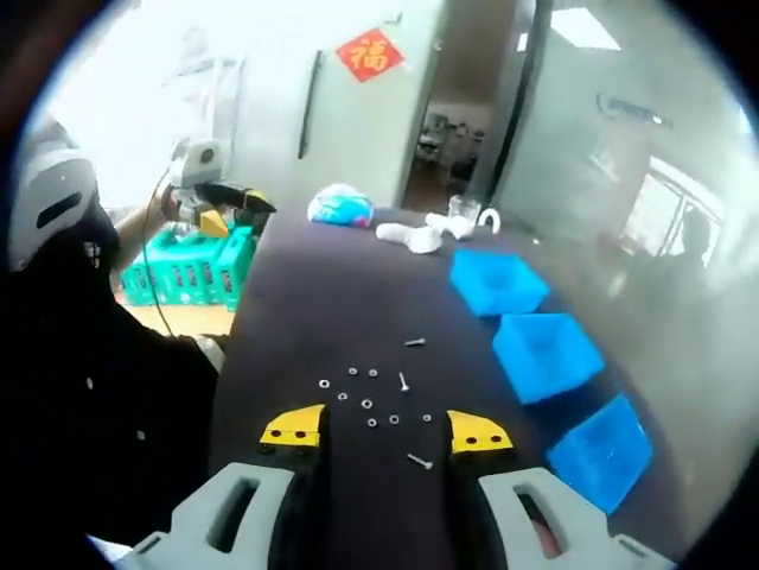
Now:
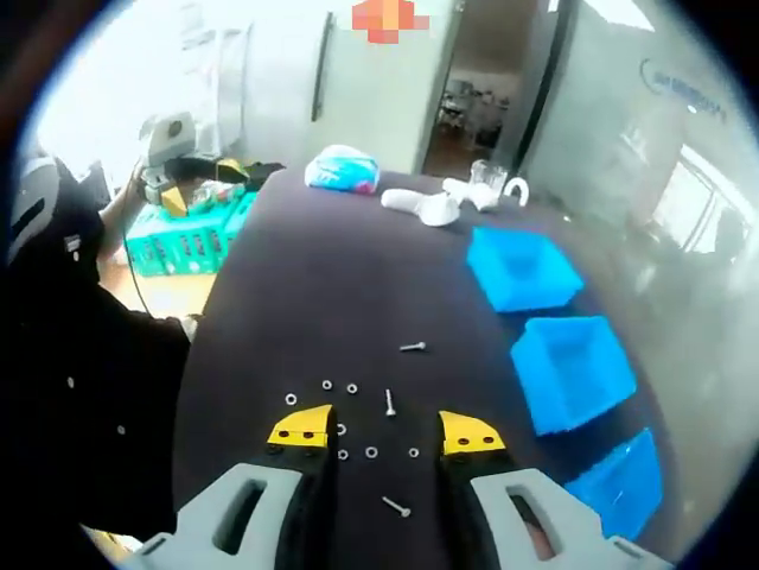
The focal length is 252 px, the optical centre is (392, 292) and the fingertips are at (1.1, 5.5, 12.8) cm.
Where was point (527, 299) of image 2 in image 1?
[502, 305]
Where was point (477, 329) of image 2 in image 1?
[463, 331]
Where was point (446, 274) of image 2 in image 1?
[433, 290]
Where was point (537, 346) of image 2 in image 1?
[514, 337]
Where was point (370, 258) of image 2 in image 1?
[370, 279]
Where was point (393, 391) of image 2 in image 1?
[404, 375]
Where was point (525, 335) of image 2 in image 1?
[502, 329]
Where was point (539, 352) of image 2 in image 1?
[516, 342]
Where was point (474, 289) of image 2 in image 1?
[458, 300]
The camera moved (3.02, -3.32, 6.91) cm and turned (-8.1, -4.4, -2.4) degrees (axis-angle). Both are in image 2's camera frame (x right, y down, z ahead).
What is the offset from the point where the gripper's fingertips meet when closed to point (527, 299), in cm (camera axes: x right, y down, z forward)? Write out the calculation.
Same point in image 1: (502, 305)
Lens distortion: small
Corrected for the turn = (502, 305) rotated by (8.1, 4.4, 2.4) degrees = (526, 274)
Disparity in y = 274 - 299 = -25 px
Pixels from centre = 274 - 292 = -18 px
Depth = (focal length * move down - pixels from centre * move ahead) / disparity = (252 * (-3.32) - (-18) * 6.91) / (-25) = (-836.64 - (-124.38)) / (-25) = -712.26 / (-25) = 28.5 cm
Right of the camera ≈ 17.0 cm
Down from the camera ≈ 0.9 cm
From the fingertips = (right, down, depth) - fingertips = (17.0, 0.9, 28.5) - (1.1, 5.5, 12.8) = (15.9, -4.6, 15.7) cm
Is that point where the fingertips would close? no
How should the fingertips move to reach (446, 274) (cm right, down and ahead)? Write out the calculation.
Same point in image 1: (433, 290)
Lens distortion: small
Corrected for the turn = (433, 290) rotated by (8.1, 4.4, 2.4) degrees = (455, 256)
Disparity in y = 256 - 274 = -18 px
Pixels from centre = 256 - 292 = -36 px
Depth = (focal length * move down - pixels from centre * move ahead) / disparity = (252 * (-3.32) - (-36) * 6.91) / (-18) = (-836.64 - (-248.76)) / (-18) = -587.88 / (-18) = 32.7 cm
Right of the camera ≈ 7.2 cm
Down from the camera ≈ -2.4 cm
From the fingertips = (right, down, depth) - fingertips = (7.2, -2.4, 32.7) - (1.1, 5.5, 12.8) = (6.1, -7.9, 19.9) cm
Is that point where the fingertips would close? no
